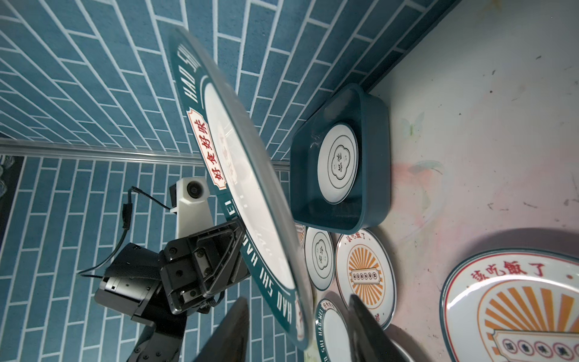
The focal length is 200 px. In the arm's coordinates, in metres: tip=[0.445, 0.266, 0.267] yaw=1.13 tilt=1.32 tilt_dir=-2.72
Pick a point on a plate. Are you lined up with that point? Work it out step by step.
Plate: at (509, 298)
Where the gripper would land if it went straight down: (570, 272)
Gap right in the image ≈ -0.046 m
Gap up in the image ≈ -0.029 m
Image right, in the arm's axes = (cos(yaw), sin(yaw)) = (cos(1.13), sin(1.13)) = (0.427, 0.904)
Image up, in the arm's axes = (-sin(yaw), cos(yaw)) = (-0.904, 0.427)
Move = gap right · image right + gap up · image up = -0.046 · (0.427, 0.904) + (-0.029) · (-0.904, 0.427) = (0.007, -0.054) m
New position = tip + move = (0.445, 0.266) + (0.007, -0.054) = (0.452, 0.212) m
Distance to move = √(0.007² + (-0.054)²) = 0.054 m
Lined up (within 0.02 m)? 0.054 ≥ 0.02, so no
